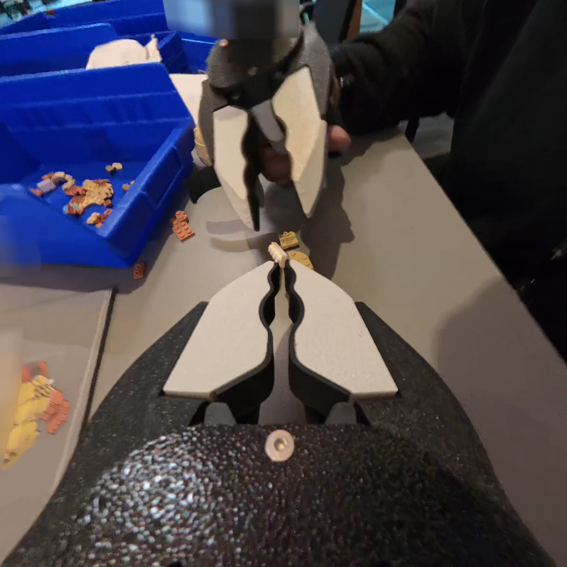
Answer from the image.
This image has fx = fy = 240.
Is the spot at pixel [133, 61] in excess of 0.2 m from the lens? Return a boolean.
true
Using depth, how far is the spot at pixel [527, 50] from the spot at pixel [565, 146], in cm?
8.1 cm
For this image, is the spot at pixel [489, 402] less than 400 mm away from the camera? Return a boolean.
true
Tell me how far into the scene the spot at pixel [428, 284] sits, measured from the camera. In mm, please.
191 mm
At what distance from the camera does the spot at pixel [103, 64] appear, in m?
0.362 m
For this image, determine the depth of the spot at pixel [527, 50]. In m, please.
0.172 m
